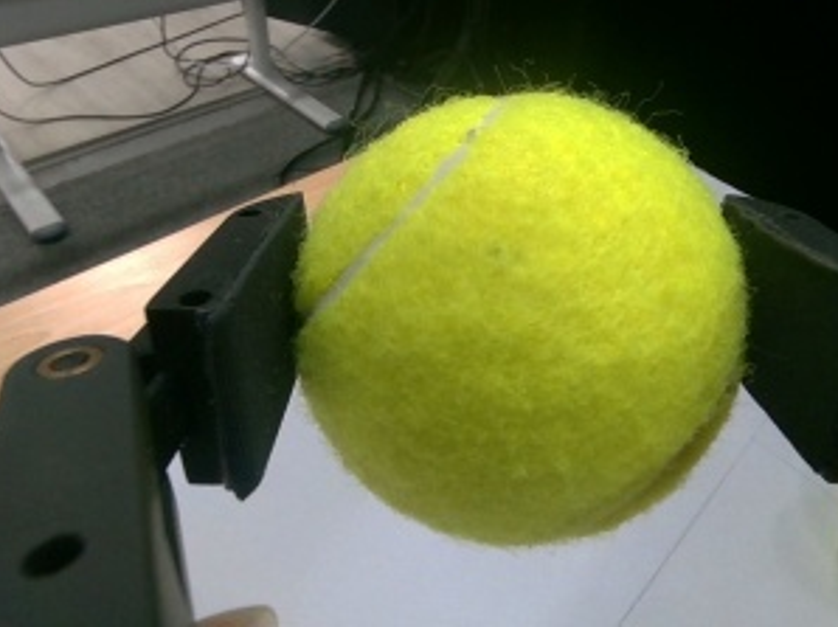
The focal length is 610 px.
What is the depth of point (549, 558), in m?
0.30
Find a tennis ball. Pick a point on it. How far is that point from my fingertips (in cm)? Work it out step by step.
Where the fingertips would meet: at (499, 263), depth ≈ 10.8 cm
Tennis ball: at (518, 282), depth ≈ 7.9 cm
Forward = object depth − fingertip depth = 7.9 − 10.8 = -2.9 cm
Right of the fingertips ≈ 0.1 cm
Down from the fingertips ≈ 0.4 cm
Straight-line distance = √(forward² + right² + down²) = √((-2.9)² + 0.1² + 0.4²) = 2.9 cm
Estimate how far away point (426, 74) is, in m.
2.00
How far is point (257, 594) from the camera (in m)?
0.27
